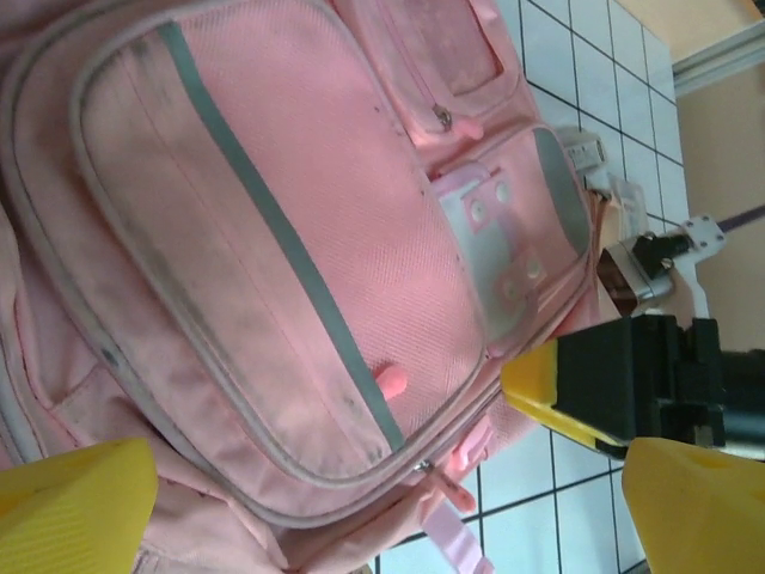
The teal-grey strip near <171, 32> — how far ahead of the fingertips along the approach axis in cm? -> 14.1 centimetres.
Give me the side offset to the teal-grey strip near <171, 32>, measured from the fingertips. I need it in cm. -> Left by 8.5 centimetres.
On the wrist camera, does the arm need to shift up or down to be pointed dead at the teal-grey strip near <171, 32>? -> Up.
